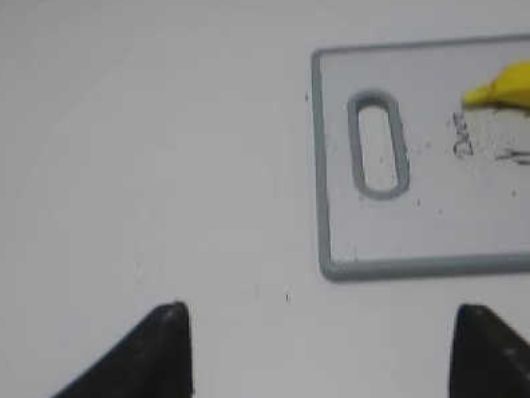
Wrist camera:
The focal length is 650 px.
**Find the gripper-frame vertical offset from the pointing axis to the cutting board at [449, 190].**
Down by 9.7 centimetres.

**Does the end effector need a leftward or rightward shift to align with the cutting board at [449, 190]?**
Right.

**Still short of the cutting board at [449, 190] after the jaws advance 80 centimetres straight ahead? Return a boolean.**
False

